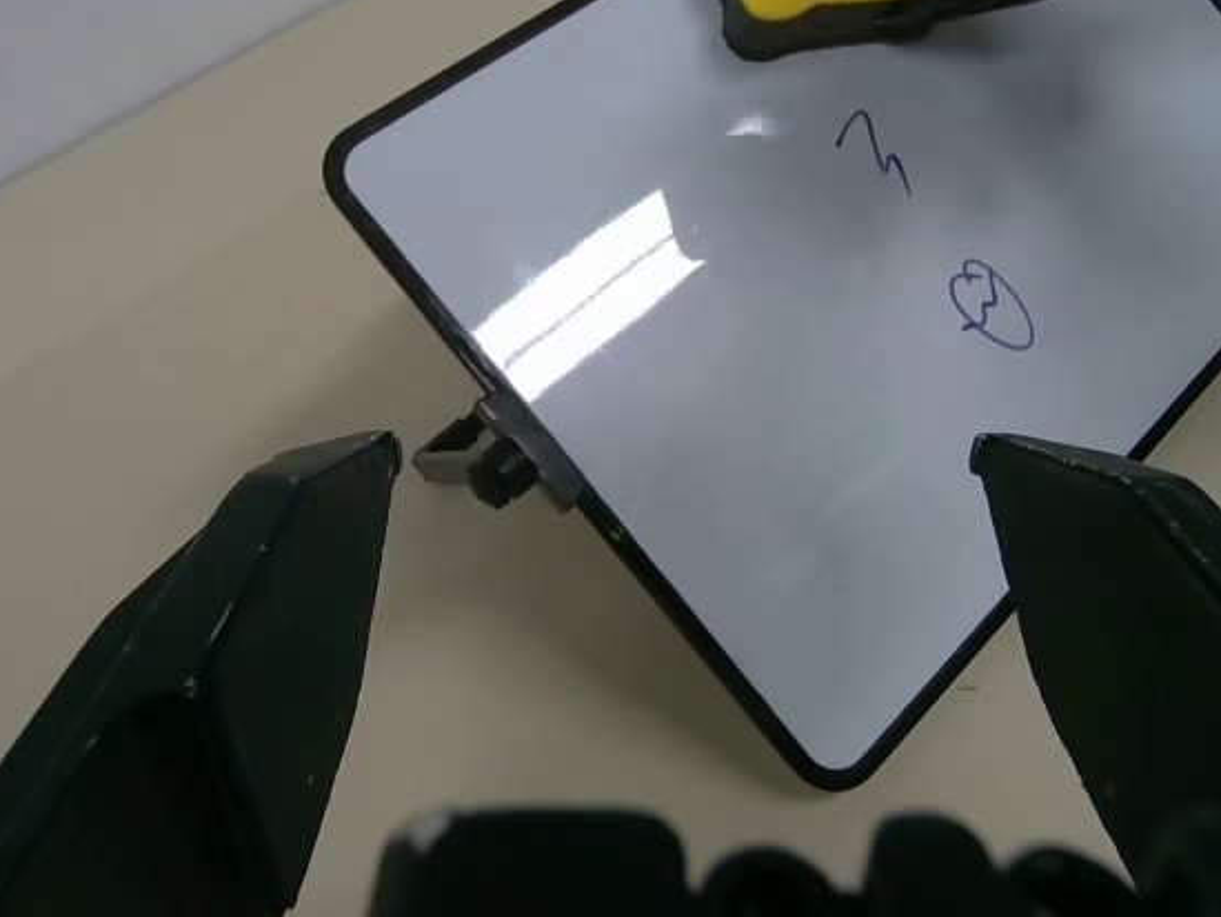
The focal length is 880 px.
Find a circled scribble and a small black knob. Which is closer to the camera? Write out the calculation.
Circled scribble: at (991, 307), depth: about 24.3 cm
Small black knob: at (491, 469), depth: about 19.6 cm
Comparison: 19.6 < 24.3
Closer: small black knob
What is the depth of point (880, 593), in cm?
21.7
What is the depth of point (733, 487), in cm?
21.4
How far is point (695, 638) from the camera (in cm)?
20.6
